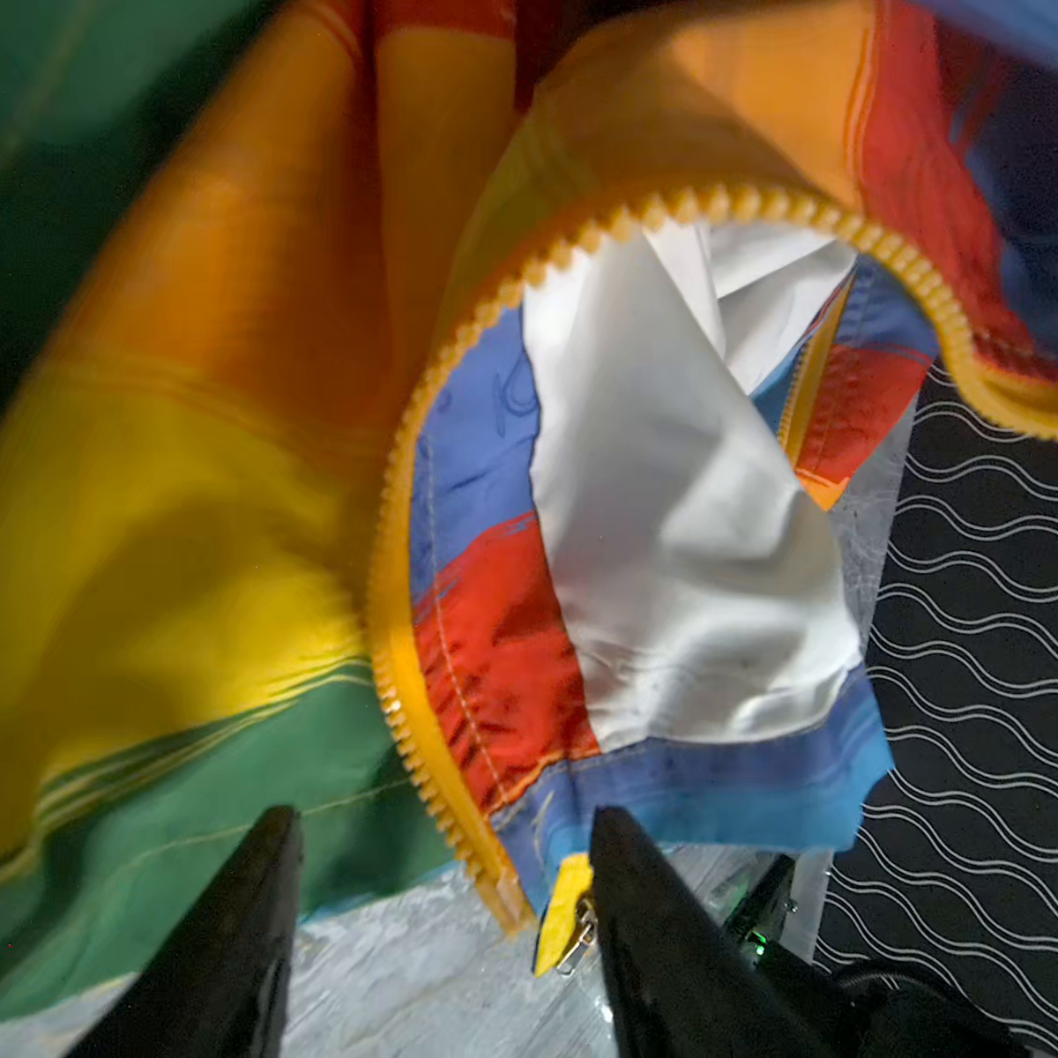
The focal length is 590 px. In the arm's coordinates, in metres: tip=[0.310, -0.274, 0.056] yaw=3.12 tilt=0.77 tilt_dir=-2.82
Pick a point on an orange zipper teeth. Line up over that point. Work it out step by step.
Orange zipper teeth: at (396, 677)
Going straight down, the gripper lands at: (315, 727)
Gap right in the picture ≈ 0.008 m
Gap up in the picture ≈ 0.015 m
Picture right, in the arm's axes = (cos(yaw), sin(yaw)) = (cos(3.12), sin(3.12)) = (-1.000, 0.022)
Picture up, in the arm's axes = (-sin(yaw), cos(yaw)) = (-0.022, -1.000)
Move = gap right × picture right + gap up × picture up = 0.008 × (-1.000, 0.022) + 0.015 × (-0.022, -1.000) = (-0.008, -0.015) m
Goal = tip + move = (0.310, -0.274) + (-0.008, -0.015) = (0.302, -0.289) m
Distance to move = √((-0.008)² + (-0.015)²) = 0.017 m
Lined up already (within 0.02 m)? 0.017 < 0.02, so yes
